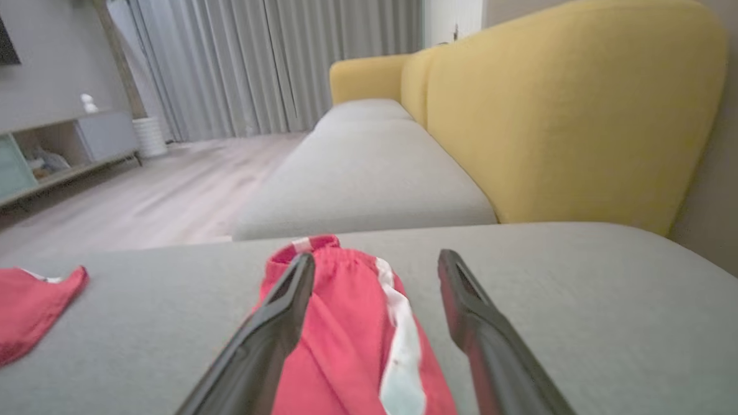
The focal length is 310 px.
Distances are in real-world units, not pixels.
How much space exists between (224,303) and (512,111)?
580 mm

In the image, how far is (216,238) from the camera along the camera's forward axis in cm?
131.8

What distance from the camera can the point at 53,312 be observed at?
0.315 metres

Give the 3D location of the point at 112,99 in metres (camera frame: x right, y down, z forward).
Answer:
(-2.383, -1.007, 2.900)

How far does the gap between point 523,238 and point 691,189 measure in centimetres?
40.2

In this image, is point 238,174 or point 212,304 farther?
point 238,174

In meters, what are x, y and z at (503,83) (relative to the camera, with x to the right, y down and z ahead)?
(0.271, -0.248, 0.637)

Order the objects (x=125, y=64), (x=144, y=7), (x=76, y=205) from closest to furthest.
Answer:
(x=76, y=205)
(x=125, y=64)
(x=144, y=7)

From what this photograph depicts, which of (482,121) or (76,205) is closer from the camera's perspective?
(482,121)

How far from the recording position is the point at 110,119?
242.3 centimetres

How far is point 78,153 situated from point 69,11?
1.310 meters

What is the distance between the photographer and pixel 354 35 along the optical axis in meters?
3.343

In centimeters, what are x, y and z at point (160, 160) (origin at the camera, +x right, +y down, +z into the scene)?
(-193.7, -43.3, 289.7)

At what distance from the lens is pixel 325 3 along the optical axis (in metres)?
3.234

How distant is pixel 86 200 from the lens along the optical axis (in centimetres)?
198.3

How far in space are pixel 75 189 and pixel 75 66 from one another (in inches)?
43.20

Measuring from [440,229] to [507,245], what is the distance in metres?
0.099

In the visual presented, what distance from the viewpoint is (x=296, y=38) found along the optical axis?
3343mm

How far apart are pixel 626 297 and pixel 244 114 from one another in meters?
3.884

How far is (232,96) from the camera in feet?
11.602

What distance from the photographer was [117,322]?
0.302 metres

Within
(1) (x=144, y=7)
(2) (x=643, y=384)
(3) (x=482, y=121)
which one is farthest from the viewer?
(1) (x=144, y=7)

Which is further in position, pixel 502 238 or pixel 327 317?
pixel 502 238
